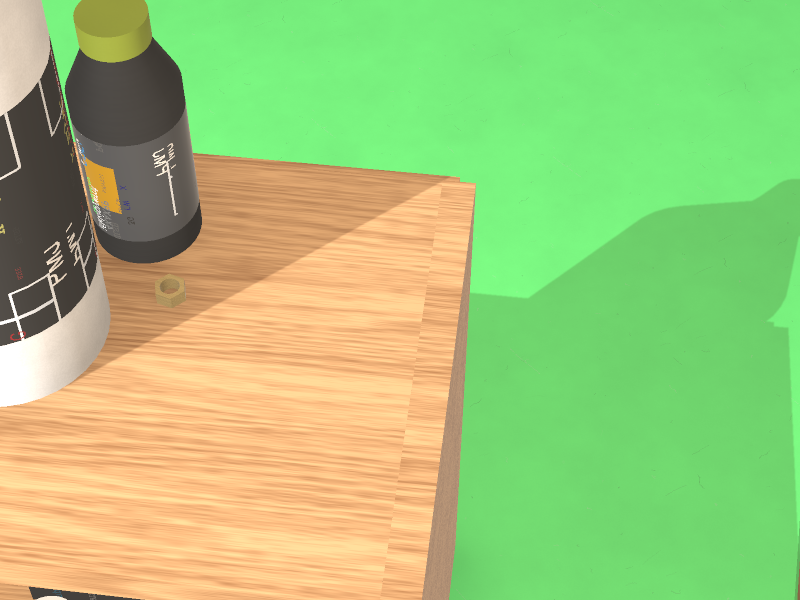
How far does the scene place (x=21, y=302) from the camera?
1.994 ft

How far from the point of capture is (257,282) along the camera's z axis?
696 millimetres

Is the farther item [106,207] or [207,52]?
[207,52]

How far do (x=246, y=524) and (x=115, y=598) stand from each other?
0.346 meters

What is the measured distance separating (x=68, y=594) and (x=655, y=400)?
16.19 inches

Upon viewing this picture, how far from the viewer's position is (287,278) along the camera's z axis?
0.697 meters

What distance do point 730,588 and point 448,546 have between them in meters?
0.219

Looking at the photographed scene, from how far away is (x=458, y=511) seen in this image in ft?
3.296

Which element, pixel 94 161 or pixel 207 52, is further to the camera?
pixel 207 52

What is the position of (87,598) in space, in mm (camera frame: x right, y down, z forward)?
(-189, 180, 934)

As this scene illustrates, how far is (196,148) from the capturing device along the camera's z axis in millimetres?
1217

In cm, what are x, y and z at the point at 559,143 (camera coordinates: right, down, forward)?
(12.6, -12.4, 122.2)

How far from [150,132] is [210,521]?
6.41 inches

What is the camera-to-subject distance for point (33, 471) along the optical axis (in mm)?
631

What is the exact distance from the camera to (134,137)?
64.2 centimetres

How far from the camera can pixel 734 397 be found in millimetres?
1064

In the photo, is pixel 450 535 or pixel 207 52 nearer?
pixel 450 535
